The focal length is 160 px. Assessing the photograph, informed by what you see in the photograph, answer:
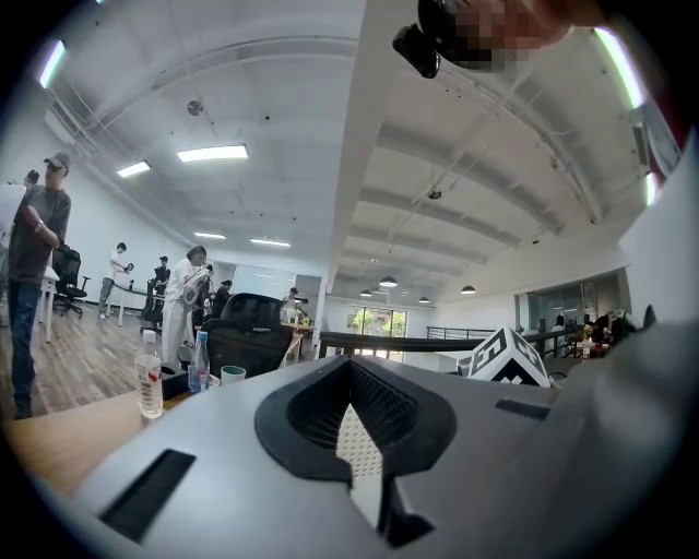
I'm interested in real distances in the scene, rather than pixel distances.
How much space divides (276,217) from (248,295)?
4.509m

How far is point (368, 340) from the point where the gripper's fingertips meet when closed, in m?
0.853

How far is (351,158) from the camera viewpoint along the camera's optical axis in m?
1.016

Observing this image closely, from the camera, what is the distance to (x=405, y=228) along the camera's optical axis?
14.594 feet

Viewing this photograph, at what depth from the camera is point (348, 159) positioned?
103.0 cm

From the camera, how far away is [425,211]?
3525 millimetres

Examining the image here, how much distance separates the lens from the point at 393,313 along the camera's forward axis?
5.842m

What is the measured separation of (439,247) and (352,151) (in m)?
5.061

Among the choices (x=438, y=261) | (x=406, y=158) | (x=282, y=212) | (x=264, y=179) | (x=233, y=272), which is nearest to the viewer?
(x=406, y=158)

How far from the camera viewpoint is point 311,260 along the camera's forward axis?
5595 mm

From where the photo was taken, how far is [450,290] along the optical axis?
241.35 inches

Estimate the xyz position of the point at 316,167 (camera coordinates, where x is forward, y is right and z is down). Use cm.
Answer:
(276.2, -58.1, -204.6)

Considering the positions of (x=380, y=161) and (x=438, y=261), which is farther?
(x=438, y=261)

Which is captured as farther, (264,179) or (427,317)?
(427,317)

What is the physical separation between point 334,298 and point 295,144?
187.21 inches

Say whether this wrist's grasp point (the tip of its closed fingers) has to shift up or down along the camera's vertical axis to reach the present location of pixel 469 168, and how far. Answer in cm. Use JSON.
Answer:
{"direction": "up", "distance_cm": 181.3}

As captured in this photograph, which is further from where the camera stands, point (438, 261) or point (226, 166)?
point (438, 261)

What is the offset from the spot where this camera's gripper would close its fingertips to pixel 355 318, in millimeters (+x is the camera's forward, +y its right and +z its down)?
(5590, 292, 1457)

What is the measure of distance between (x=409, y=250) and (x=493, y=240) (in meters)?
2.813

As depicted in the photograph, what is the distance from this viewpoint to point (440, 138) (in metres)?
1.809

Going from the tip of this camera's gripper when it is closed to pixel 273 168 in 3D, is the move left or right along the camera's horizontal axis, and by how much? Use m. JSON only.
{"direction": "left", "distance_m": 1.464}

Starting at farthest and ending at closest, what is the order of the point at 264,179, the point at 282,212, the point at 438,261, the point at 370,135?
the point at 438,261
the point at 282,212
the point at 264,179
the point at 370,135

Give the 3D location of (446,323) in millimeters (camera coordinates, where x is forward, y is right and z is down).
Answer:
(5809, 3920, 1908)

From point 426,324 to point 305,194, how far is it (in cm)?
597.5

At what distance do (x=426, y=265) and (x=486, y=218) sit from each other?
9.017 feet

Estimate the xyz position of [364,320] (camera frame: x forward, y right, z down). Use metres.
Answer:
(5.695, 0.610, 1.592)

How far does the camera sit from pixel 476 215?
3425 mm
